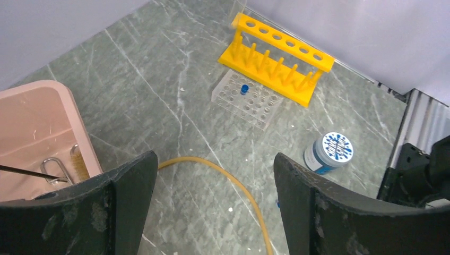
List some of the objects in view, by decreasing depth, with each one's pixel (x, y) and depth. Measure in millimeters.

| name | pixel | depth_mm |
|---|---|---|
| yellow test tube rack | [282, 79] | 534 |
| white lidded jar | [333, 150] | 402 |
| tan rubber hose | [265, 232] | 384 |
| metal hook | [68, 178] | 379 |

